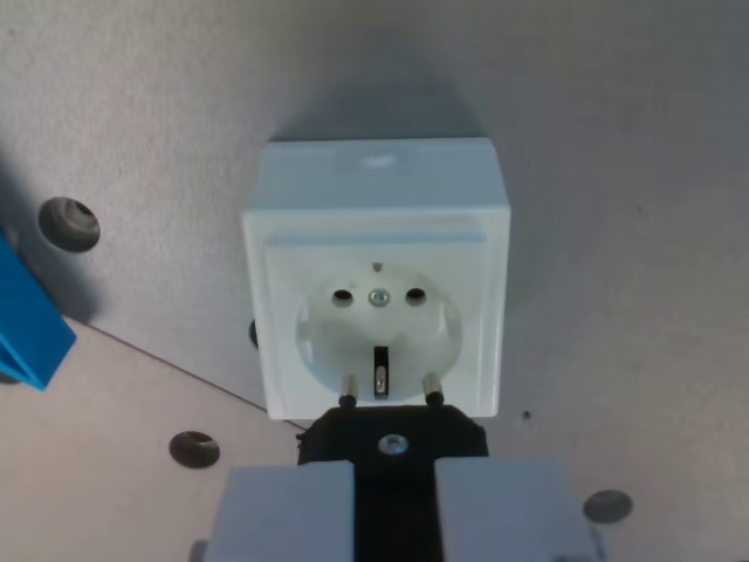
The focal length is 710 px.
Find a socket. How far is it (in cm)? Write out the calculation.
Position in the image: (378, 239)
Edges: (250, 280), (504, 277)
Apparent span = sqrt((504 - 250)^2 + (280 - 277)^2) = 254 px
Real span: about 5.9 cm
Depth = focal length * real span / apparent span = 710 * 5.9 / 254 = 16.5 cm
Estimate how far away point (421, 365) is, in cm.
18.0
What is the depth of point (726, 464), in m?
0.25
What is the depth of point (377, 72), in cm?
18.4
